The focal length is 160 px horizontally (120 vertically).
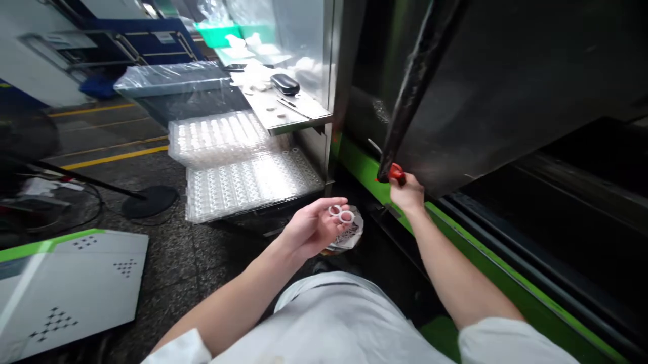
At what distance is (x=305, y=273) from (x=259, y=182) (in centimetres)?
101.4

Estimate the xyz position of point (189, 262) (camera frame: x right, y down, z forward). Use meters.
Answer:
(-0.993, 0.790, 1.188)

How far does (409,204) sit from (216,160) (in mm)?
809

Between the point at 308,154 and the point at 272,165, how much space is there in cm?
17.6

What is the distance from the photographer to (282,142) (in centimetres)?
78.3

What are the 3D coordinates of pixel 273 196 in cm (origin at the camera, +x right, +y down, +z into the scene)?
(-18.8, 6.8, 61.2)

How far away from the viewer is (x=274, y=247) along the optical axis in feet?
0.681

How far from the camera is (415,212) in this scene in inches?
12.78

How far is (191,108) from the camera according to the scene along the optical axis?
2.489ft

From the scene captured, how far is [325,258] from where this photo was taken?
4.004 ft

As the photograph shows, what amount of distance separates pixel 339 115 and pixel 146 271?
190.6 cm

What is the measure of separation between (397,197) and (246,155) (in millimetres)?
685

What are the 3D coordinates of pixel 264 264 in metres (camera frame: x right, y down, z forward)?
(-0.074, 0.137, 0.203)

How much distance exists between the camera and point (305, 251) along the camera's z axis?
0.695 ft

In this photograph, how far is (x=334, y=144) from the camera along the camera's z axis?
1.510ft

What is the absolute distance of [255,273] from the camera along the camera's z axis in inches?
7.90

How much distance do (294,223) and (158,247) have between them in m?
1.757

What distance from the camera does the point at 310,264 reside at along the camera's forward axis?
1.203 meters
